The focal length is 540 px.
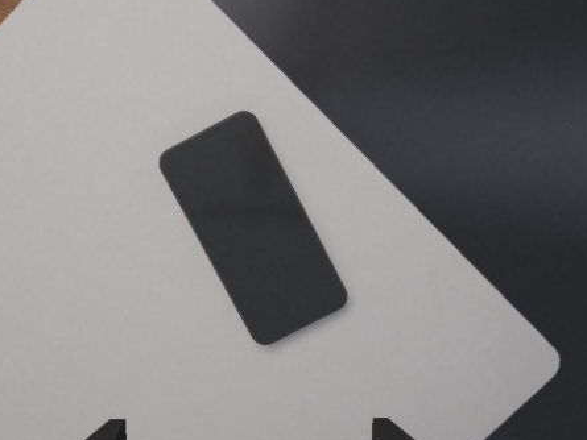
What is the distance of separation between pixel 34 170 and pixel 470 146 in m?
0.32

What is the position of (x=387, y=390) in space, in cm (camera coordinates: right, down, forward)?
(7.1, 13.0, 41.9)

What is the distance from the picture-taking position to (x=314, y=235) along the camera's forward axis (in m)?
0.39

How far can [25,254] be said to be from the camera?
0.38 meters

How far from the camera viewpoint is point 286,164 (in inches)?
15.27

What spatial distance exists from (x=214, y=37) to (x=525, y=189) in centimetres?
25.0

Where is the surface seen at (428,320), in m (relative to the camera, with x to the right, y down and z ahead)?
(0.100, 0.075, 0.413)

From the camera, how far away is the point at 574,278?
417 millimetres

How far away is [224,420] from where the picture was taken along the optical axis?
41.3 centimetres

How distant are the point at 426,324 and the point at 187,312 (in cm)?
17.9

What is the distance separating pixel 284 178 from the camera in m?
0.38

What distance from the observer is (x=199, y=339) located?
1.320 feet

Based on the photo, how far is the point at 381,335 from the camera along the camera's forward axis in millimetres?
412
